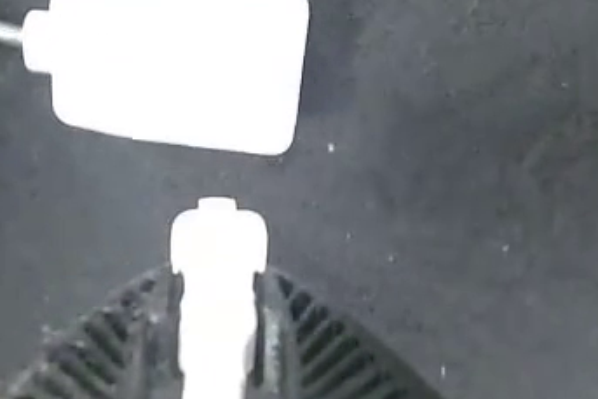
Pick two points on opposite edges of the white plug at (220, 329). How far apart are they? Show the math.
True size ≈ 1.2 cm
Edges: (180, 329), (257, 329)
Apparent size = 257 - 180 = 77 px
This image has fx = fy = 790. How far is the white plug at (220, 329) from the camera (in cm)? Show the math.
Depth = focal length * true size / apparent size = 790 * 1.2 / 77 = 12.3 cm
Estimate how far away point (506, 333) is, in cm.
19.6
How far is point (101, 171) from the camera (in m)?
0.18
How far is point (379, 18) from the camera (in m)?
0.16
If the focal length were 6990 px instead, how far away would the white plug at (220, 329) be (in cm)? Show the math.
Depth = focal length * true size / apparent size = 6990 * 1.2 / 77 = 108.9 cm
